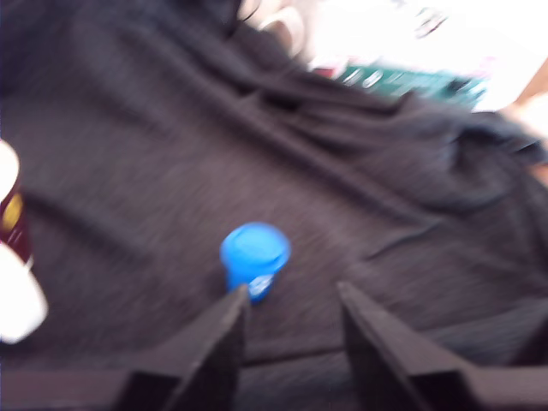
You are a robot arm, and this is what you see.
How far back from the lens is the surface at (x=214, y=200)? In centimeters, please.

About 29.5 centimeters from the camera.

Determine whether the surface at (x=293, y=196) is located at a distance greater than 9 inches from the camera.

Yes.

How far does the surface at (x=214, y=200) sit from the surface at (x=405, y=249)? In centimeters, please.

I get 14.9 centimeters.

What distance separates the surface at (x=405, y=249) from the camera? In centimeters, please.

Estimated at 29.2 centimeters.

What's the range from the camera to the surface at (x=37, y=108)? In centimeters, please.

Roughly 33.7 centimeters.

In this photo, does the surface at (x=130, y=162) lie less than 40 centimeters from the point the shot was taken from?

Yes.

